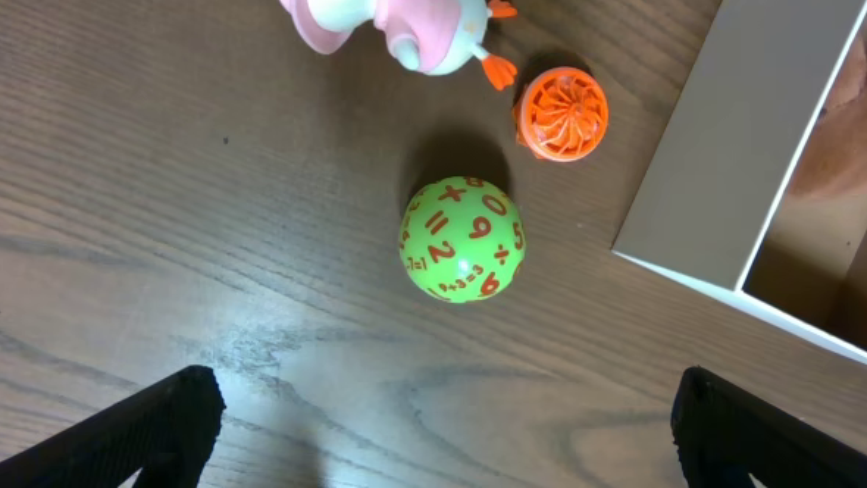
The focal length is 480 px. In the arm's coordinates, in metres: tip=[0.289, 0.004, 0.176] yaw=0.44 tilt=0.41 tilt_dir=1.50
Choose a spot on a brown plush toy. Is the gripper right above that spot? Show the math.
Brown plush toy: pixel (854, 152)
Where the gripper would land: (368, 249)
Offset right in the image ≈ 0.238 m
Offset up in the image ≈ 0.057 m
Image right, in the arm's axes = (cos(yaw), sin(yaw)) = (cos(0.44), sin(0.44)) = (0.905, 0.426)
Image up, in the arm's axes = (-sin(yaw), cos(yaw)) = (-0.426, 0.905)
Move = offset right * image right + offset up * image up = 0.238 * (0.905, 0.426) + 0.057 * (-0.426, 0.905) = (0.191, 0.153) m
Target = tip + move = (0.289, 0.004) + (0.191, 0.153) = (0.480, 0.157) m
Distance to move = sqrt(0.191^2 + 0.153^2) = 0.245 m
Lined up (within 0.02 m)? 0.245 >= 0.02, so no
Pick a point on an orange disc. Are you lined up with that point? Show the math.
Orange disc: pixel (560, 110)
Where the gripper would land: (368, 249)
Offset right in the image ≈ 0.103 m
Offset up in the image ≈ 0.080 m
Image right, in the arm's axes = (cos(yaw), sin(yaw)) = (cos(0.44), sin(0.44)) = (0.905, 0.426)
Image up, in the arm's axes = (-sin(yaw), cos(yaw)) = (-0.426, 0.905)
Move = offset right * image right + offset up * image up = 0.103 * (0.905, 0.426) + 0.080 * (-0.426, 0.905) = (0.059, 0.116) m
Target = tip + move = (0.289, 0.004) + (0.059, 0.116) = (0.348, 0.120) m
Distance to move = sqrt(0.059^2 + 0.116^2) = 0.130 m
Lined up (within 0.02 m)? 0.130 >= 0.02, so no
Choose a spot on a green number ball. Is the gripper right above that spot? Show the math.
Green number ball: pixel (462, 243)
Where the gripper would land: (368, 249)
Offset right in the image ≈ 0.038 m
Offset up in the image ≈ 0.013 m
Image right, in the arm's axes = (cos(yaw), sin(yaw)) = (cos(0.44), sin(0.44)) = (0.905, 0.426)
Image up, in the arm's axes = (-sin(yaw), cos(yaw)) = (-0.426, 0.905)
Move = offset right * image right + offset up * image up = 0.038 * (0.905, 0.426) + 0.013 * (-0.426, 0.905) = (0.029, 0.028) m
Target = tip + move = (0.289, 0.004) + (0.029, 0.028) = (0.318, 0.032) m
Distance to move = sqrt(0.029^2 + 0.028^2) = 0.040 m
Lined up (within 0.02 m)? 0.040 >= 0.02, so no
